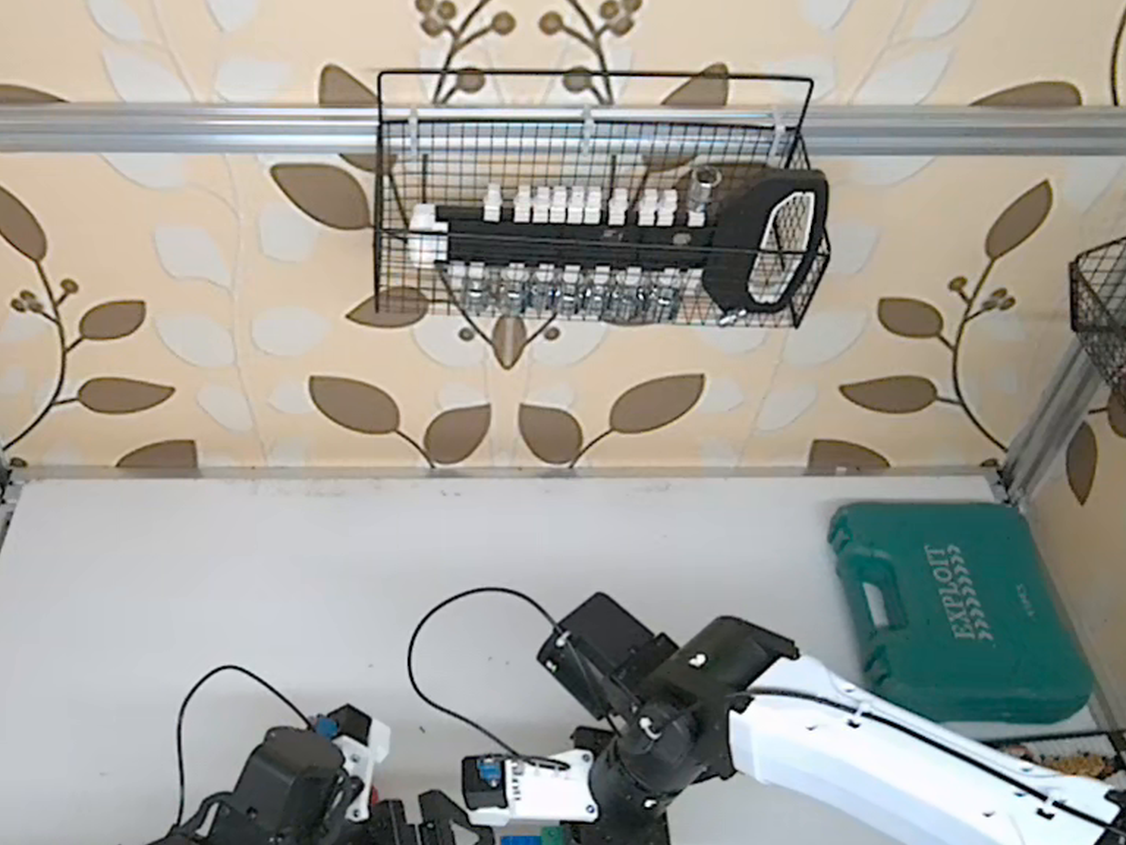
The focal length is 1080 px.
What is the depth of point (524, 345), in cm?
113.3
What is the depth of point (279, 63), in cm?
91.8
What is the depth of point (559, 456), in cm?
124.5
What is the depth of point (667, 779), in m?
0.685
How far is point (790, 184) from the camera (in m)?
0.815
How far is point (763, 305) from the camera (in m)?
0.904
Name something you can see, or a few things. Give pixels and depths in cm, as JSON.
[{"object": "green plastic tool case", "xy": [961, 612], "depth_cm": 103.7}, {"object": "black socket set holder", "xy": [739, 239], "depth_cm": 84.9}, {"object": "horizontal aluminium frame bar", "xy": [337, 128], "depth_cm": 92.4}]
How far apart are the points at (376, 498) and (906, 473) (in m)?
0.607
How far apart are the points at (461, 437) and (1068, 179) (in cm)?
63.4
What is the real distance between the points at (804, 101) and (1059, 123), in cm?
23.5
